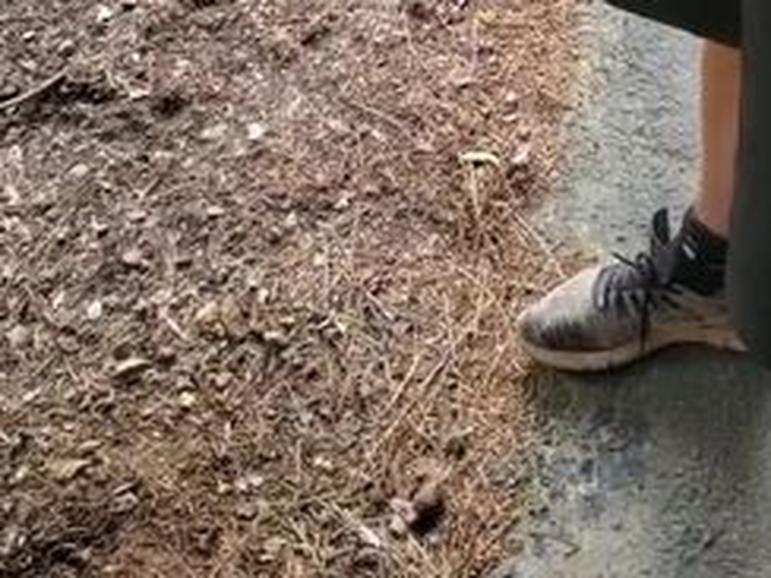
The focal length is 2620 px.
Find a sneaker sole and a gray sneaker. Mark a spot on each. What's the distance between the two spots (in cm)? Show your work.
Sneaker sole: at (636, 349), depth ≈ 322.0 cm
Gray sneaker: at (627, 311), depth ≈ 321.4 cm
Difference in the image plane ≈ 4.9 cm
Depth difference = 322.0 − 321.4 = 0.6 cm
Straight-line distance = √(difference in the image plane² + depth difference²) = √(4.9² + 0.6²) = 4.9 cm
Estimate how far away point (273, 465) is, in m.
3.173
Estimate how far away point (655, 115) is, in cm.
363.0
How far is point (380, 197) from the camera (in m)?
3.519
